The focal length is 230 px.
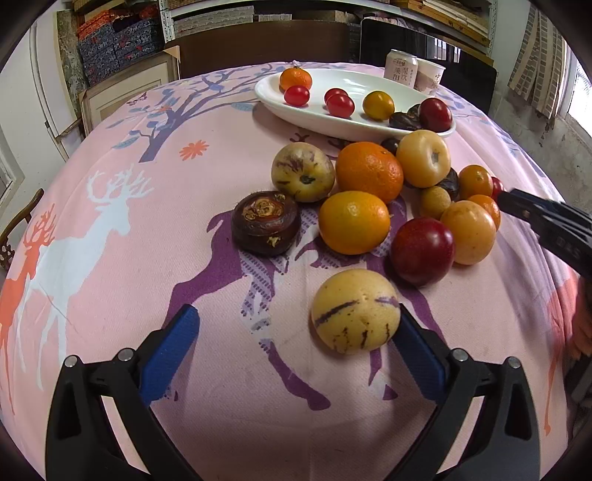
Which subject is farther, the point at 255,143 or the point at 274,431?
the point at 255,143

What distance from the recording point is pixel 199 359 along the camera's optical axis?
9.9 centimetres

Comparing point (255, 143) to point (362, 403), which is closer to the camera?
point (362, 403)

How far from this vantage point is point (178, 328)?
0.09 m

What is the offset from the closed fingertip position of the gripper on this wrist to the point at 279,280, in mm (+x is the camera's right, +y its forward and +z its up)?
(-7, -4, 14)

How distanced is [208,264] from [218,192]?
0.208 feet

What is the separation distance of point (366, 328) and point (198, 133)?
25.4 centimetres

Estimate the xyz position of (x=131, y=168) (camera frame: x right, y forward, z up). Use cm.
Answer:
(-17.6, 19.4, 8.2)

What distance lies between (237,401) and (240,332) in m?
0.04

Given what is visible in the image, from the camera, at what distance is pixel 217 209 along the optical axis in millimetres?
156

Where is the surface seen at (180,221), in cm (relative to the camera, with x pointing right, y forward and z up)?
(-8.1, 15.1, 1.6)

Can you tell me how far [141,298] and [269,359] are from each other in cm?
8.7

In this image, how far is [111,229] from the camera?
0.14 m

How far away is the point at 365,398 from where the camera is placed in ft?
0.29

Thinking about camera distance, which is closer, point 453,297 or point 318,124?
point 453,297

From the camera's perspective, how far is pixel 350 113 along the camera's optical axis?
0.698 ft

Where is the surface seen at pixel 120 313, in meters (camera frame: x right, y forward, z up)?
(-0.108, 0.108, -0.044)

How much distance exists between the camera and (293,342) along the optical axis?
106 millimetres

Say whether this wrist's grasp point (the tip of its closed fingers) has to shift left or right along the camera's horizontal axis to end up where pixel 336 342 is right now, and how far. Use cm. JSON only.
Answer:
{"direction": "right", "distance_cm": 1.9}

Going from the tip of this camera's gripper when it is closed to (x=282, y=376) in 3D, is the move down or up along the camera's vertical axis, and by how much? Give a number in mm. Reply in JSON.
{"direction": "down", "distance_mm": 29}

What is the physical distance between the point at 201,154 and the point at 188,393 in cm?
20.1

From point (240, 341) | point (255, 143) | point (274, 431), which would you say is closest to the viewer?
point (274, 431)

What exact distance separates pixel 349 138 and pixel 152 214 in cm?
17.8

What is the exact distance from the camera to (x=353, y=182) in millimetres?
131

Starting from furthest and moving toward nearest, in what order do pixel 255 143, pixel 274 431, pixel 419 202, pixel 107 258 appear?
pixel 255 143 > pixel 419 202 > pixel 107 258 > pixel 274 431

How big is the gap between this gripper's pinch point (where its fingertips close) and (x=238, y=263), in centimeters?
3.9

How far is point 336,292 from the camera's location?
93mm
